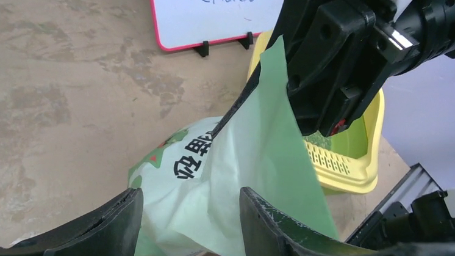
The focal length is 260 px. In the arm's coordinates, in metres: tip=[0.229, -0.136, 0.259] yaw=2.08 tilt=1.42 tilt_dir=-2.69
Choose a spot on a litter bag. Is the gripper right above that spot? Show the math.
Litter bag: at (191, 175)
Where the gripper would land: (173, 214)
Error right in the image ≈ 0.024 m
Error up in the image ≈ 0.052 m
Image right, in the arm's axes = (cos(yaw), sin(yaw)) = (cos(2.08), sin(2.08)) = (-0.487, 0.873)
Image up, in the arm's axes = (-sin(yaw), cos(yaw)) = (-0.873, -0.487)
Move = error right * image right + error up * image up = 0.024 * (-0.487, 0.873) + 0.052 * (-0.873, -0.487) = (-0.057, -0.004) m
Goal = tip + move = (0.229, -0.136) + (-0.057, -0.004) = (0.172, -0.140) m
Distance to move = sqrt((-0.057)^2 + (-0.004)^2) = 0.057 m
Lined up (within 0.02 m)? 0.057 >= 0.02, so no
